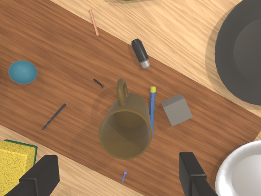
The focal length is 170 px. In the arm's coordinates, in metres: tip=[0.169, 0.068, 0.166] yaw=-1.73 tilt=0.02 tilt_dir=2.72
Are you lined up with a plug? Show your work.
Plug: pixel (140, 52)
Where the gripper would land: (134, 96)
Gap right in the picture ≈ 0.015 m
Gap up in the picture ≈ 0.082 m
Picture right, in the arm's axes = (cos(yaw), sin(yaw)) = (cos(-1.73), sin(-1.73)) = (-0.159, -0.987)
Picture up, in the arm's axes = (-sin(yaw), cos(yaw)) = (0.987, -0.159)
Move = gap right · picture right + gap up · picture up = 0.015 · (-0.159, -0.987) + 0.082 · (0.987, -0.159) = (0.079, -0.028) m
New position = tip + move = (0.169, 0.068) + (0.079, -0.028) = (0.248, 0.040) m
Length of the move = √(0.079² + (-0.028)²) = 0.084 m
Lined up (within 0.02 m)? 0.084 ≥ 0.02, so no
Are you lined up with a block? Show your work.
Block: pixel (176, 109)
Where the gripper would land: (134, 96)
Gap right in the picture ≈ 0.076 m
Gap up in the picture ≈ -0.017 m
Picture right, in the arm's axes = (cos(yaw), sin(yaw)) = (cos(-1.73), sin(-1.73)) = (-0.159, -0.987)
Picture up, in the arm's axes = (-sin(yaw), cos(yaw)) = (0.987, -0.159)
Move = gap right · picture right + gap up · picture up = 0.076 · (-0.159, -0.987) + (-0.017) · (0.987, -0.159) = (-0.029, -0.072) m
New position = tip + move = (0.169, 0.068) + (-0.029, -0.072) = (0.140, -0.004) m
Length of the move = √((-0.029)² + (-0.072)²) = 0.078 m
Lined up (within 0.02 m)? 0.078 ≥ 0.02, so no
